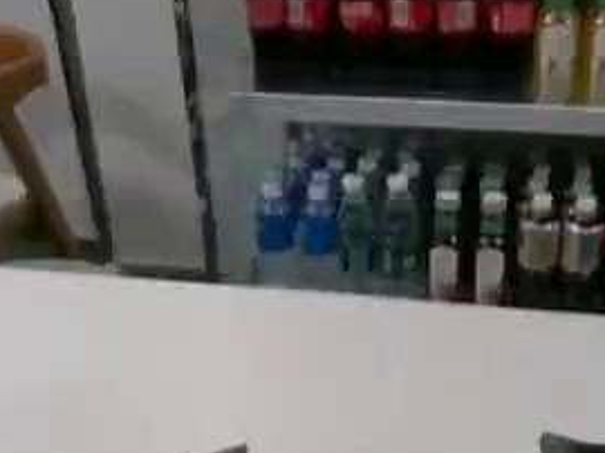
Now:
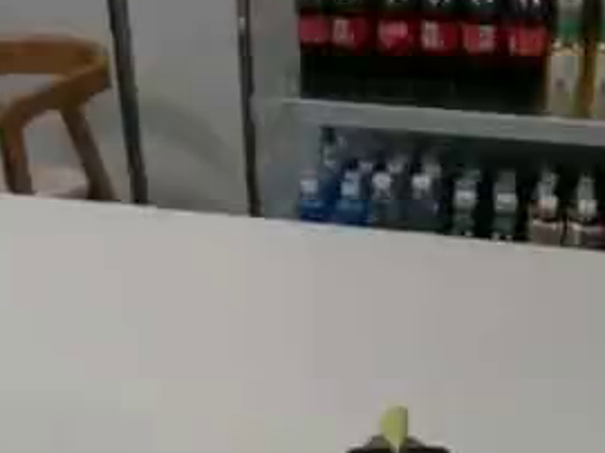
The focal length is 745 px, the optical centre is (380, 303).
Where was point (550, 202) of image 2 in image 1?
[543, 201]
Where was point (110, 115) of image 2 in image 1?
[56, 112]
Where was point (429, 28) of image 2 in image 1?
[398, 5]
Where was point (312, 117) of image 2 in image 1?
[272, 113]
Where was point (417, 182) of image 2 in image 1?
[393, 183]
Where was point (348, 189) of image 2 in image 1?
[315, 192]
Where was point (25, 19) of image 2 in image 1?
out of view
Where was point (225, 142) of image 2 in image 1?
[184, 137]
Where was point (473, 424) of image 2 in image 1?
out of view
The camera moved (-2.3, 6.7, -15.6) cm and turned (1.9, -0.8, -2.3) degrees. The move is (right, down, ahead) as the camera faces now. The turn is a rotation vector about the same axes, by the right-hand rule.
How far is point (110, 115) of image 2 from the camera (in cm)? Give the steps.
In image 1: (56, 112)
Lens distortion: small
With the camera's turn undone = (56, 112) rotated by (-1.9, 0.8, 2.3) degrees = (78, 127)
Disparity in x = 78 - 110 = -32 px
Pixels from centre = 78 - 380 = -302 px
Depth = (focal length * move right - pixels from centre * move ahead) / disparity = (745 * (-2.3) - (-302) * (-15.6)) / (-32) = (-1713.5 - 4711.2) / (-32) = -6424.7 / (-32) = 200.8 cm
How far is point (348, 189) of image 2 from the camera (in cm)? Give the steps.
In image 1: (315, 192)
Lens distortion: small
With the camera's turn undone = (315, 192) rotated by (-1.9, 0.8, 2.3) degrees = (330, 215)
Disparity in y = 215 - 189 = 26 px
Pixels from centre = 215 - 303 = -88 px
Depth = (focal length * move down - pixels from centre * move ahead) / disparity = (745 * 6.7 - (-88) * (-15.6)) / 26 = (4991.5 - 1372.8) / 26 = 3618.7 / 26 = 139.2 cm
